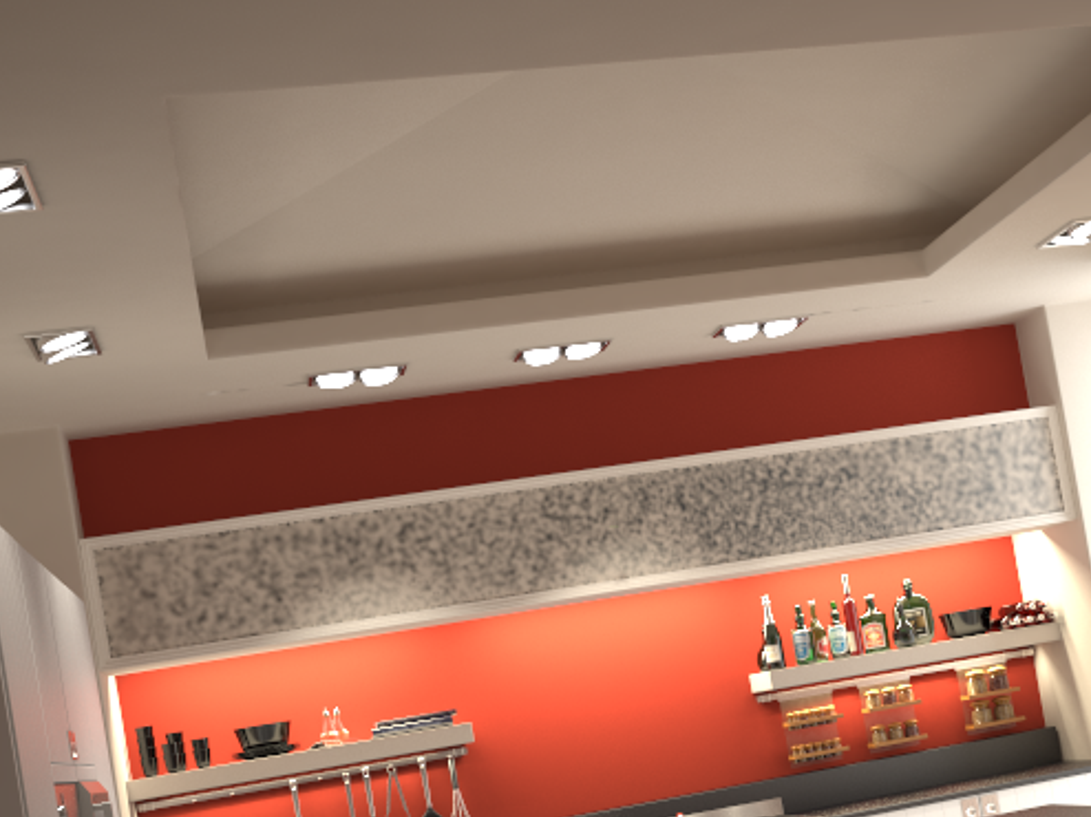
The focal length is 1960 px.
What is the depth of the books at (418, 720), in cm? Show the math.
Edge pixels: (373, 730), (454, 715)
Physical size ≈ 34.9 cm
Size in pixels = √((454 − 373)² + (730 − 715)²) = 82 px
Depth = focal length × physical size ÷ size in pixels = 1960 × 34.9 ÷ 82 = 834.2 cm
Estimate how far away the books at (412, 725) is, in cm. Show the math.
Edge pixels: (372, 730), (454, 717)
Physical size ≈ 35.0 cm
Size in pixels = √((454 − 372)² + (730 − 717)²) = 83 px
Depth = focal length × physical size ÷ size in pixels = 1960 × 35.0 ÷ 83 = 826.5 cm
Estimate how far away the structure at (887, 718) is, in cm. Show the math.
Edge pixels: (885, 676), (898, 750)
Physical size ≈ 34.2 cm
Size in pixels = √((898 − 885)² + (750 − 676)²) = 75 px
Depth = focal length × physical size ÷ size in pixels = 1960 × 34.2 ÷ 75 = 893.8 cm
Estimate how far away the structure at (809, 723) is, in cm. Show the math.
Edge pixels: (806, 693), (818, 762)
Physical size ≈ 31.6 cm
Size in pixels = √((818 − 806)² + (762 − 693)²) = 70 px
Depth = focal length × physical size ÷ size in pixels = 1960 × 31.6 ÷ 70 = 884.8 cm
